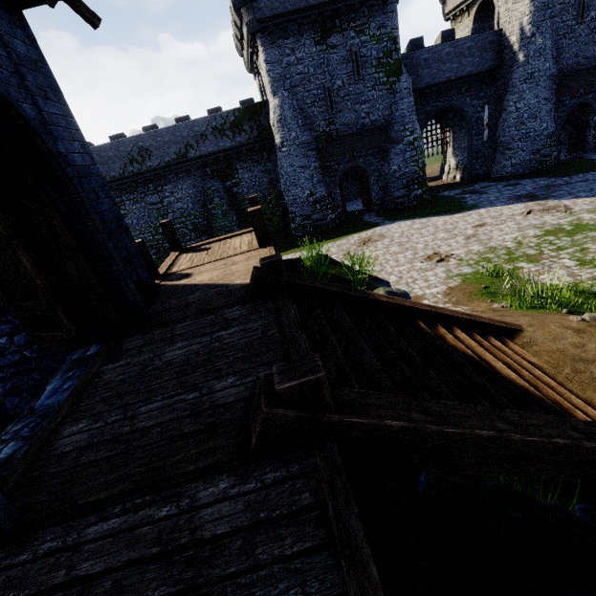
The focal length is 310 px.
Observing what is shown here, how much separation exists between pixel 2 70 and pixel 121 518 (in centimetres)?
542

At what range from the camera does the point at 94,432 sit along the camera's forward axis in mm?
3076

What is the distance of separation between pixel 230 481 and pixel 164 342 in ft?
9.03

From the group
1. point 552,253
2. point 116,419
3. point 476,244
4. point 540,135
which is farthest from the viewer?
point 540,135

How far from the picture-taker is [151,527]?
2.07 metres

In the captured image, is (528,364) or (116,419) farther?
(528,364)

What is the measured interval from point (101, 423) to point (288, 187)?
76.4ft

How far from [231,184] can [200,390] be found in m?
26.4

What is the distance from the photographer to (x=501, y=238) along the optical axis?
1456 centimetres

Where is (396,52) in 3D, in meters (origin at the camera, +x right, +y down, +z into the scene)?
(7.08, -17.71, 22.12)

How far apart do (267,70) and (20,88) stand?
2177 cm

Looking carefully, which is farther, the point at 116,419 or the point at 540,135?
the point at 540,135

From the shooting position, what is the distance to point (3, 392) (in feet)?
18.1

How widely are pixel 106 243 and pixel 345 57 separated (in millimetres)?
24384

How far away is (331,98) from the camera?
22564mm

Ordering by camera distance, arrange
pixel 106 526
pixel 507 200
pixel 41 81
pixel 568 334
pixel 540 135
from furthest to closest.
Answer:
pixel 540 135 → pixel 507 200 → pixel 568 334 → pixel 41 81 → pixel 106 526

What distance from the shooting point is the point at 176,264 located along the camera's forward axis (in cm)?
908

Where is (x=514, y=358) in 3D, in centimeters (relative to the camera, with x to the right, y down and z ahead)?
(363, 101, 515)

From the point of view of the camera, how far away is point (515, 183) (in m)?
24.1

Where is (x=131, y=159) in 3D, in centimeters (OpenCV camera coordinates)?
(-1332, -1110, 2448)

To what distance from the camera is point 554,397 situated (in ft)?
13.5

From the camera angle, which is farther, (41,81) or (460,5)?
(460,5)

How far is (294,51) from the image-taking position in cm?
2118
